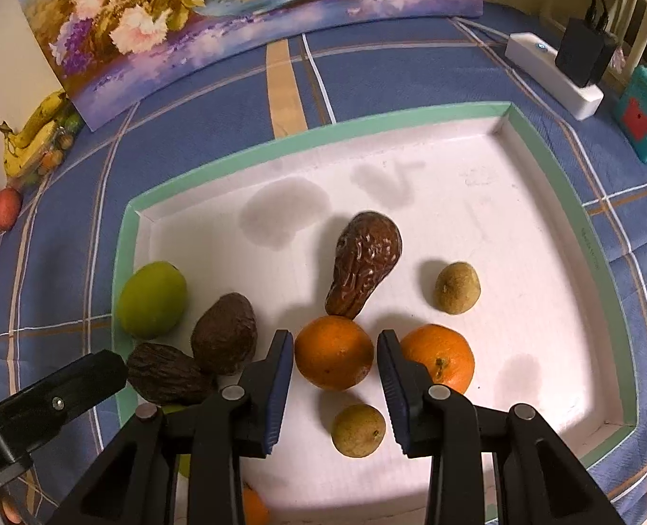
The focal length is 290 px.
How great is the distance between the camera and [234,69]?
260 millimetres

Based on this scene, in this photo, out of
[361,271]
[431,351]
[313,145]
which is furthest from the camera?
[313,145]

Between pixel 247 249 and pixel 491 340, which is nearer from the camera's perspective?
pixel 491 340

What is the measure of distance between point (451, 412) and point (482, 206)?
0.134 m

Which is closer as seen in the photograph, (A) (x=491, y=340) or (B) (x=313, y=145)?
(A) (x=491, y=340)

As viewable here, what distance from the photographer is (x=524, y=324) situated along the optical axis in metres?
0.130

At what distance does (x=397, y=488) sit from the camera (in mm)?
113

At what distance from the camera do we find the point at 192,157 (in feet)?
0.699

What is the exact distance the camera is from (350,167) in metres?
0.183

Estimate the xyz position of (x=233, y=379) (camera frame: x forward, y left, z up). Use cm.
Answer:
(14.7, 5.0, -6.5)

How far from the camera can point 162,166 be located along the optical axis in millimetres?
219

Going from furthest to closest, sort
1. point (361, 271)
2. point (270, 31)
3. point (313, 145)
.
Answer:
1. point (270, 31)
2. point (313, 145)
3. point (361, 271)

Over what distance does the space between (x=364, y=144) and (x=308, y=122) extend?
0.052 metres

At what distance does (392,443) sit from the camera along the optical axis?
123mm

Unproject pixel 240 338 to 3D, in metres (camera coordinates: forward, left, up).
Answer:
(0.132, 0.040, -0.036)

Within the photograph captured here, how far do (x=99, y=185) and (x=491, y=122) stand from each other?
366 millimetres

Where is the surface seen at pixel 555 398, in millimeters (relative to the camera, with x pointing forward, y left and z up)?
(111, -128, -76)

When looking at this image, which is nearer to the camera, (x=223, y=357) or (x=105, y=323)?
(x=223, y=357)

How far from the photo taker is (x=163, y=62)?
25.9 cm

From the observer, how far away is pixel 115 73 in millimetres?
246

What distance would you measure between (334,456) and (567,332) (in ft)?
0.484

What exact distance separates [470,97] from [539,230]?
125 millimetres

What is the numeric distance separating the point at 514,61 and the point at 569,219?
0.688 feet
